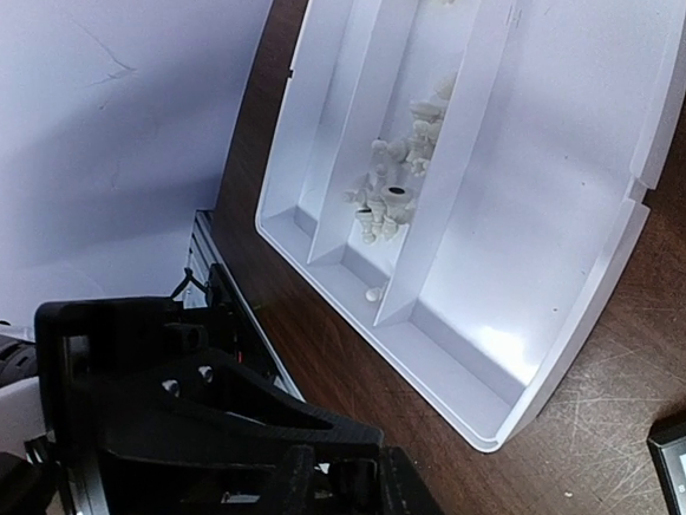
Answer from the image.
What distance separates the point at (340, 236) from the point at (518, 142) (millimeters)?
151 mm
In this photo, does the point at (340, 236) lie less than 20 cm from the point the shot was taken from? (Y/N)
N
